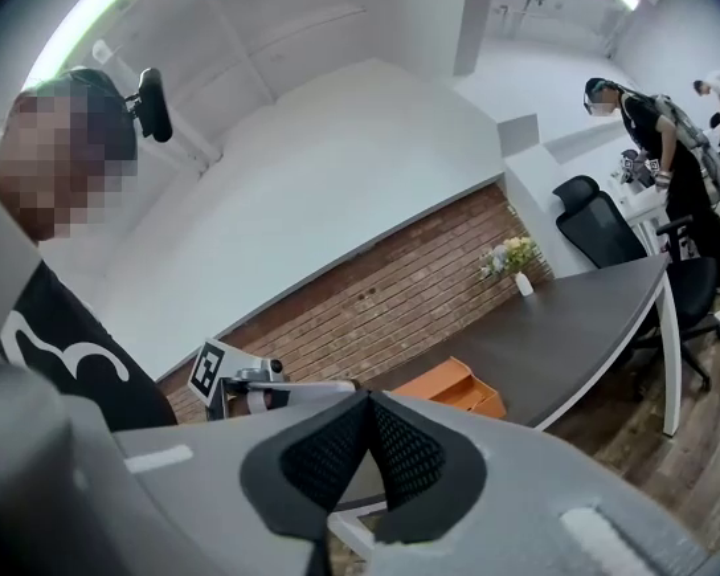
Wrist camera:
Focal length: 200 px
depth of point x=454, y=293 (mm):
1023
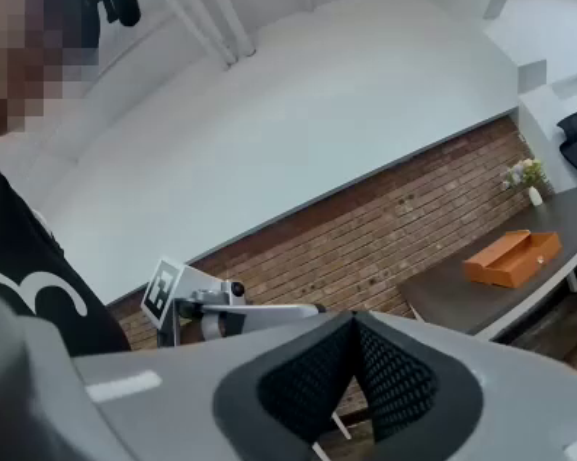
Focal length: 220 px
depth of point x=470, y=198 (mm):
1025
